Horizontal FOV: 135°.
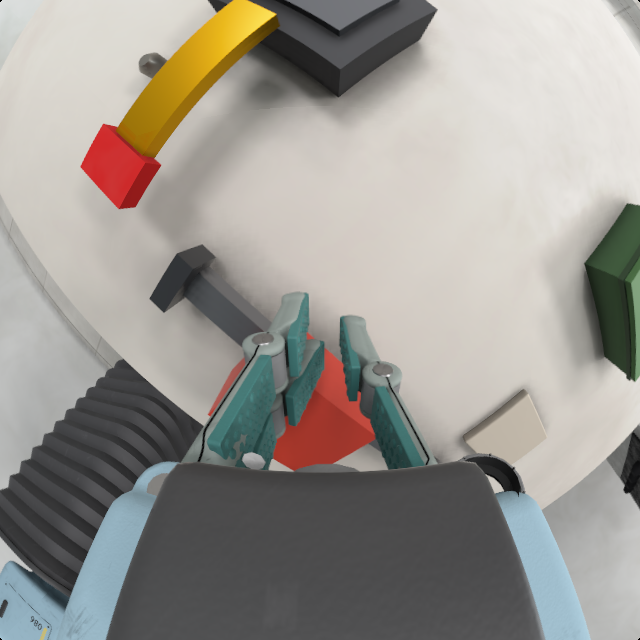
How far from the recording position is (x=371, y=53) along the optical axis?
4.56 inches

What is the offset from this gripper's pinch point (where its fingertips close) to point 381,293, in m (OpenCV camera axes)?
(0.050, -0.036, 0.093)

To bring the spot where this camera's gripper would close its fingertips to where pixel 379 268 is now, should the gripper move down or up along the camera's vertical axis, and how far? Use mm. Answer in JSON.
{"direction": "up", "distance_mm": 55}

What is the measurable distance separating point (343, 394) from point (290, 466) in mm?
71

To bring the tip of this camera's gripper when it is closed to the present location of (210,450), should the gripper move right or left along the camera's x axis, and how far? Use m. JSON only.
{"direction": "left", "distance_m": 0.027}

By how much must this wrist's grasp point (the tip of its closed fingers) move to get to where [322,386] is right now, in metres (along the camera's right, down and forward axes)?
(-0.001, 0.027, 0.027)

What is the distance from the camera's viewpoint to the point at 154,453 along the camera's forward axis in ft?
1.37

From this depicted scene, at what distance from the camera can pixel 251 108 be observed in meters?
0.17

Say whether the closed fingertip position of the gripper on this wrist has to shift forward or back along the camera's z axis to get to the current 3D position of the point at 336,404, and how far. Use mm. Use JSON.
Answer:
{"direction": "forward", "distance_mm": 25}

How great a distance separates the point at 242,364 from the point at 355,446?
0.10 m

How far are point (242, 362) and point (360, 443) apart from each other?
10.4 centimetres

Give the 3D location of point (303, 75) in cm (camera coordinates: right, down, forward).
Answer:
(-1.3, -19.3, 15.3)

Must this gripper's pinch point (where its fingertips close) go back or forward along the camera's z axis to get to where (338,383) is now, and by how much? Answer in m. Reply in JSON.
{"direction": "forward", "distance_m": 0.047}

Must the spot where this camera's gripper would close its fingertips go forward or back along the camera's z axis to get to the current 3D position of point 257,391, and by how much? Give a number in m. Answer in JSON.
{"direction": "back", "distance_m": 0.058}

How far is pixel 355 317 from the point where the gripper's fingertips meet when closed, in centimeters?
2.2

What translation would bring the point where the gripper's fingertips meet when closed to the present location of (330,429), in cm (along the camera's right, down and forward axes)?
(0.4, 5.6, 3.1)

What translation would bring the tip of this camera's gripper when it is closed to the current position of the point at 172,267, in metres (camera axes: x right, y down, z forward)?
(-0.102, -0.049, 0.030)

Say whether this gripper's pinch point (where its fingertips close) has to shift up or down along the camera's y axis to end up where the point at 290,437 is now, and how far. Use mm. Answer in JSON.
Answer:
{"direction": "down", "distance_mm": 64}

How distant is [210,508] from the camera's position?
0.055 ft

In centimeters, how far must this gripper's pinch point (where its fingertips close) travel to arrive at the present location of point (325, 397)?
3.8
